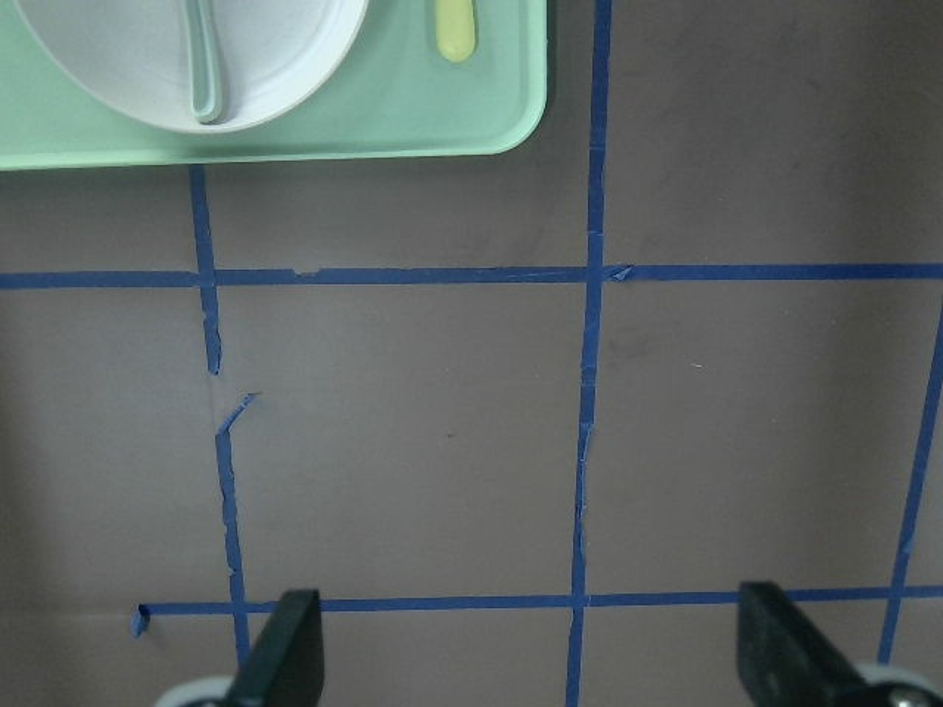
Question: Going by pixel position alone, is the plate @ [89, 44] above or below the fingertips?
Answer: above

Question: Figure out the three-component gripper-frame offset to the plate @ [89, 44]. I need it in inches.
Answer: 9.2 inches to the left, then 8.3 inches up, then 9.8 inches forward

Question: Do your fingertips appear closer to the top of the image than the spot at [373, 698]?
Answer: yes

